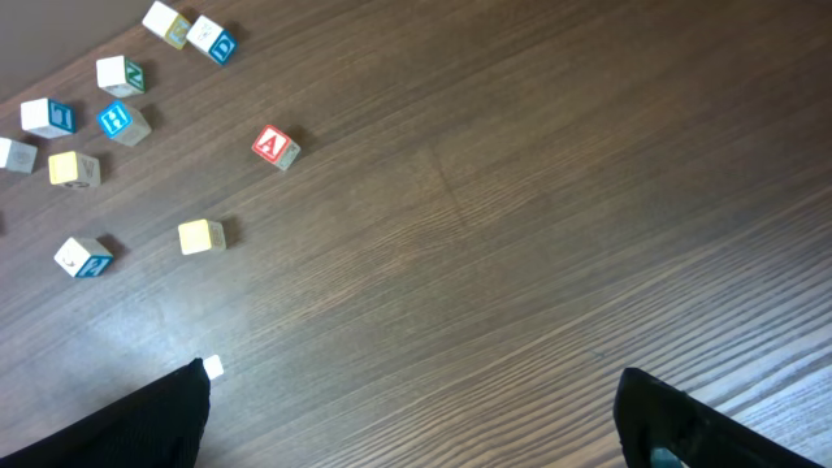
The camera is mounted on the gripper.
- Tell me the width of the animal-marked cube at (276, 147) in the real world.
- 0.039m
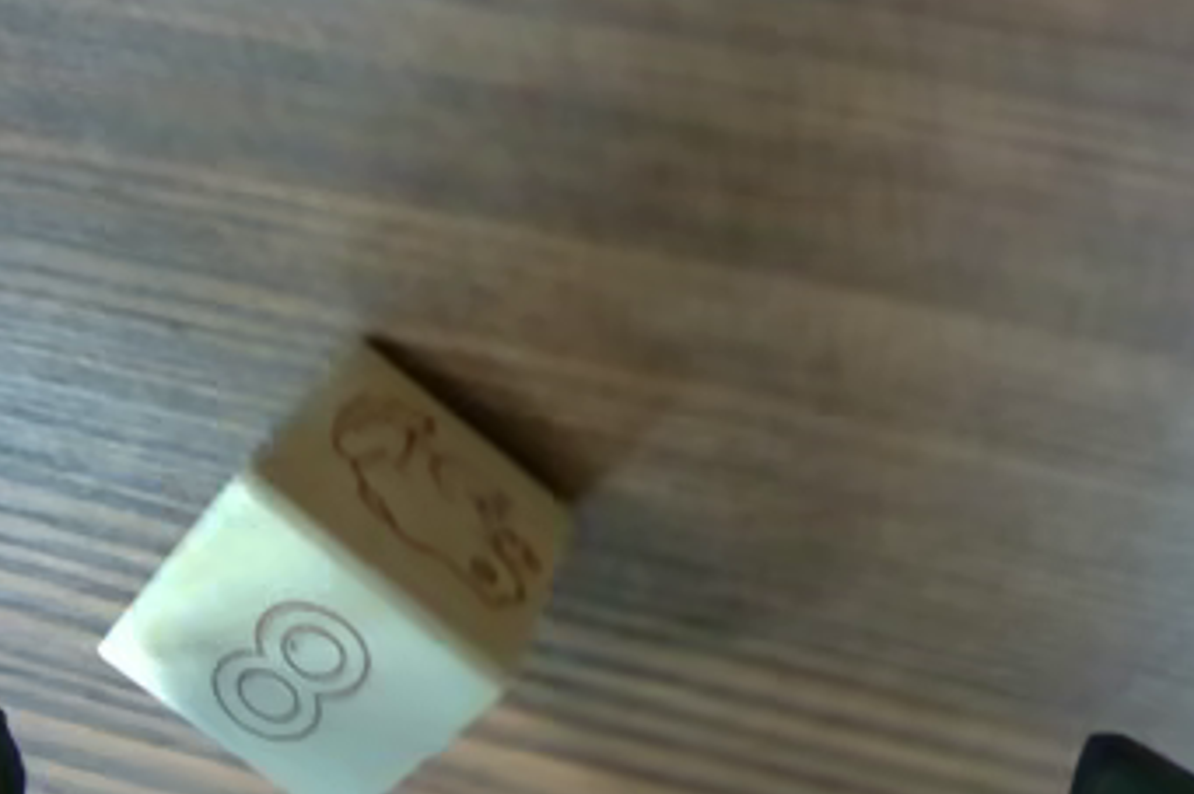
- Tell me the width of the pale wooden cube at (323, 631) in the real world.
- 0.030m
